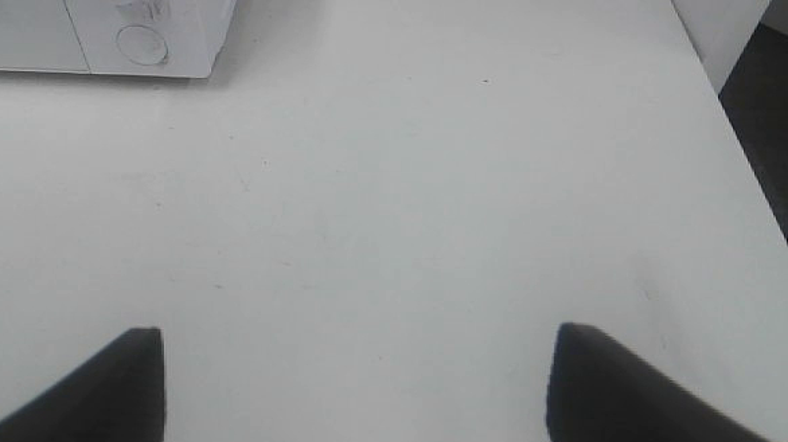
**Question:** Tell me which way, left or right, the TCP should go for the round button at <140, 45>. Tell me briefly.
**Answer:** Left, as far as I can tell.

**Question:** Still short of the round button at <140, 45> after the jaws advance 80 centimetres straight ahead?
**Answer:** no

